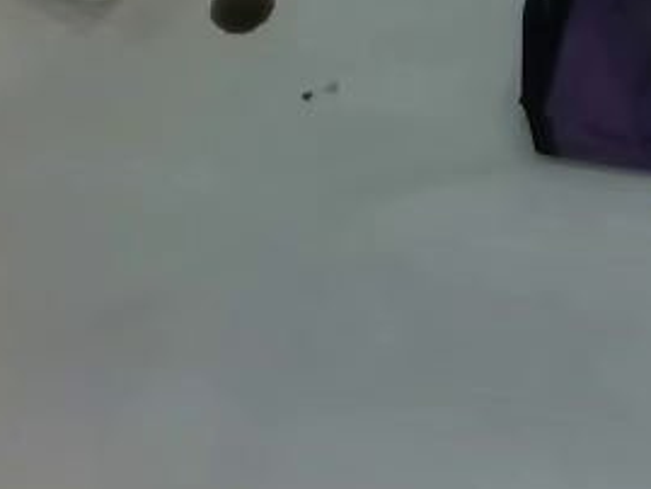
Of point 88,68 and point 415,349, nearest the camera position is point 415,349.
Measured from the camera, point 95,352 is 55.5cm away.
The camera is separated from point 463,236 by 55.7cm.
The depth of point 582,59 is 56.5cm.
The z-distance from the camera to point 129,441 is 53.4cm.
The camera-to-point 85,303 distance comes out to 56.7cm.
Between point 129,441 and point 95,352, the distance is 4.0cm.
